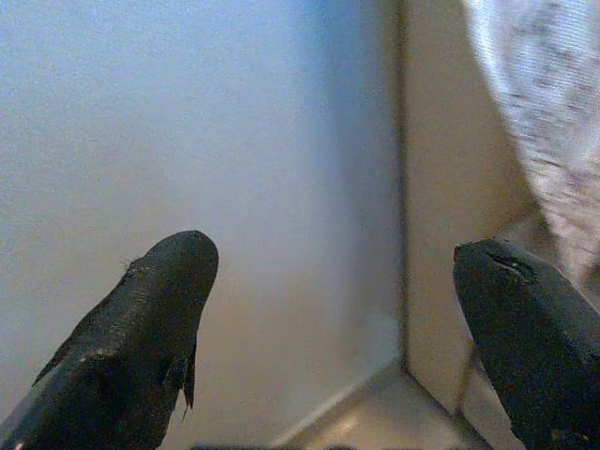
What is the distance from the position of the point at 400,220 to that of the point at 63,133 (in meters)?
0.431

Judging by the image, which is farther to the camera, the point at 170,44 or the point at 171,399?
the point at 170,44

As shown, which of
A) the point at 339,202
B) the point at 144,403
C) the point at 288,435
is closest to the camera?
the point at 144,403

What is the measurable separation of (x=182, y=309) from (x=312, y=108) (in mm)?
338

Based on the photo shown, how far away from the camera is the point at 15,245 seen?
0.301m

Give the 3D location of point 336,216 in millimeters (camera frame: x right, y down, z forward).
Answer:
(41, -10, 487)

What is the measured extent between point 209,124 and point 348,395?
0.690 metres

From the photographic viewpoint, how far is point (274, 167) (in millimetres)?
400

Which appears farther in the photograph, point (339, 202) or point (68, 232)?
point (339, 202)

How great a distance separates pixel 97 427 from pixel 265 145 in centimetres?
34.1

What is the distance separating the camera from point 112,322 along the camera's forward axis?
0.063 meters

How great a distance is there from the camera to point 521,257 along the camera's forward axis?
83mm

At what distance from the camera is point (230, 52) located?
31.5cm

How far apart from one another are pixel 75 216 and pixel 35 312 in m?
0.100

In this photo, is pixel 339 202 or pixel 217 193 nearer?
pixel 217 193

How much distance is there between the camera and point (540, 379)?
6.7 centimetres

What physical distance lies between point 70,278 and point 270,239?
203mm

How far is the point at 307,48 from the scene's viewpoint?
34.9 centimetres

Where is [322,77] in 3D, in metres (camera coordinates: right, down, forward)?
(0.019, -0.143, 0.374)

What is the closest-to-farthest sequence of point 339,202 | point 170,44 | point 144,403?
point 144,403, point 170,44, point 339,202

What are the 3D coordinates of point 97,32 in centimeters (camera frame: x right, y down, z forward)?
(-14.0, -13.1, 26.1)

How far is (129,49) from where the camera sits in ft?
0.905

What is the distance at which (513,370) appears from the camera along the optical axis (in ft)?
0.245
